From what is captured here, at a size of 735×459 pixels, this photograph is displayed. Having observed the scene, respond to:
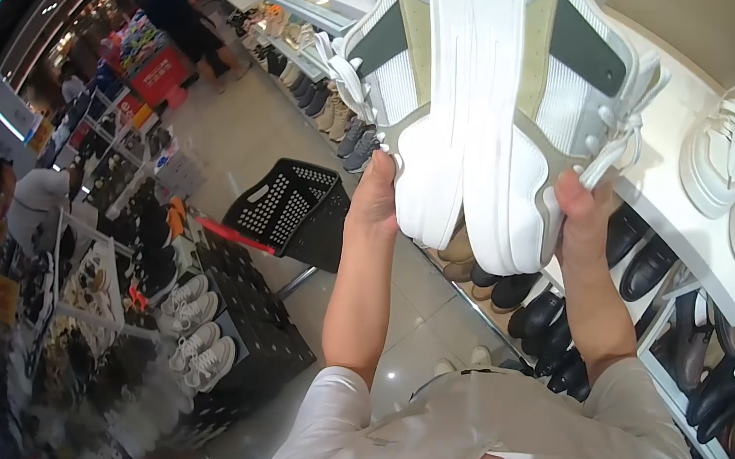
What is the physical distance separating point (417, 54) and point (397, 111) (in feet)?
0.151

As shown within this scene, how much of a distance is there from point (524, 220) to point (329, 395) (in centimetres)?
27.1

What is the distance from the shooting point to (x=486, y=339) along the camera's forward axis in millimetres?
1284

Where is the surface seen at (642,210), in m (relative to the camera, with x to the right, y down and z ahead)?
(0.305, -0.017, 0.248)

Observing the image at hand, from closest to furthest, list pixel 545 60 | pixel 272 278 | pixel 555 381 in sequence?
1. pixel 545 60
2. pixel 555 381
3. pixel 272 278

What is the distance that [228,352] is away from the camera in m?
0.978

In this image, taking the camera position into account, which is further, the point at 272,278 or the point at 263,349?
the point at 272,278

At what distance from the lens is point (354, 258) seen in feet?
1.124

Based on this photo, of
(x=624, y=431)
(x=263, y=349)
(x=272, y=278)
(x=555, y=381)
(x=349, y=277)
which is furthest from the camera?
(x=272, y=278)

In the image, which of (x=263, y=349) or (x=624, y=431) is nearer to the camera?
(x=624, y=431)

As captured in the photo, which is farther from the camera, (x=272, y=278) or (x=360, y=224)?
(x=272, y=278)

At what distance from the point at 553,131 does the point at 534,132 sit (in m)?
0.012

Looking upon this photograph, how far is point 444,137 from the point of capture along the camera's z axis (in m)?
0.205

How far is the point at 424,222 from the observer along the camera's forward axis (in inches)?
9.51

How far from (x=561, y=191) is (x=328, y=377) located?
0.321m

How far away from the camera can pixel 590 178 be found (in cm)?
14.0

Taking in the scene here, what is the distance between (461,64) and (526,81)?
0.178 feet

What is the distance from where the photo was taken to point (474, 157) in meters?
0.189

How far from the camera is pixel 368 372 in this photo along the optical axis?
0.379m

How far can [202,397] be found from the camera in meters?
0.975

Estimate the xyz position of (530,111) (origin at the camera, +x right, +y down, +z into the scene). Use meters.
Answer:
(0.095, -0.070, 0.158)

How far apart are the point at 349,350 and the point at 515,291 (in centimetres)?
74.4

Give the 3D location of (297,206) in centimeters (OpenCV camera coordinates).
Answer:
(-36.3, -11.7, 158.9)
